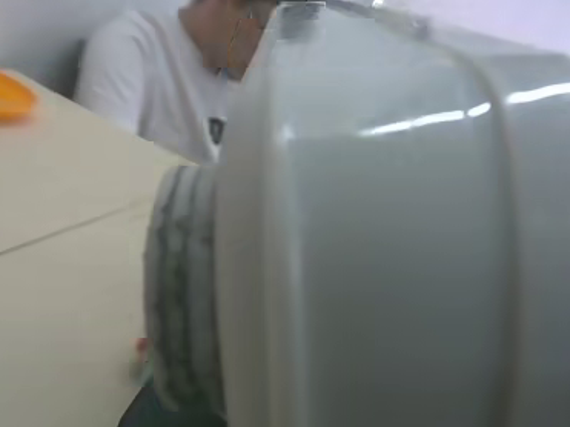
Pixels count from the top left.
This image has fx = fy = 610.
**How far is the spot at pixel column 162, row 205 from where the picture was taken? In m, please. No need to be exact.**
Around 0.06 metres.

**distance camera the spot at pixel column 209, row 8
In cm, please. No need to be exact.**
97 centimetres.

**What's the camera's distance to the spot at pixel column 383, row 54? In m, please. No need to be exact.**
0.07 metres or so.

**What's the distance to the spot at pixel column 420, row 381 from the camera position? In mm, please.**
52 millimetres.

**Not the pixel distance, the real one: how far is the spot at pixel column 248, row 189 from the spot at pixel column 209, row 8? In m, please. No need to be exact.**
It comes to 0.98 metres.

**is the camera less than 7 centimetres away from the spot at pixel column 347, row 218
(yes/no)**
yes

